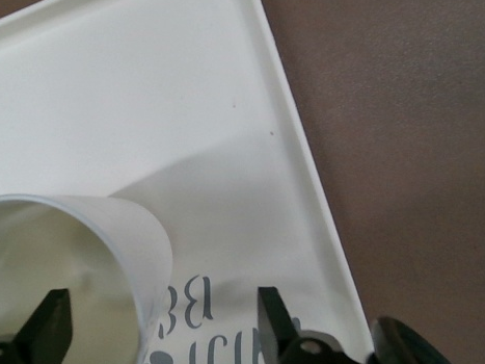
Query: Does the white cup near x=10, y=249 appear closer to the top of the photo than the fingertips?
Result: yes
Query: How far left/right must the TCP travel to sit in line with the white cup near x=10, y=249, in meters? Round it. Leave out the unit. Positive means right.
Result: -0.06
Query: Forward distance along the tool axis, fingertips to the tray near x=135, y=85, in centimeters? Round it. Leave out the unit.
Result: 4
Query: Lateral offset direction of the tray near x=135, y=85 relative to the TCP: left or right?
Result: left
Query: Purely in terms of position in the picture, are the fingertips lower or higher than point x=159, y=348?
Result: higher
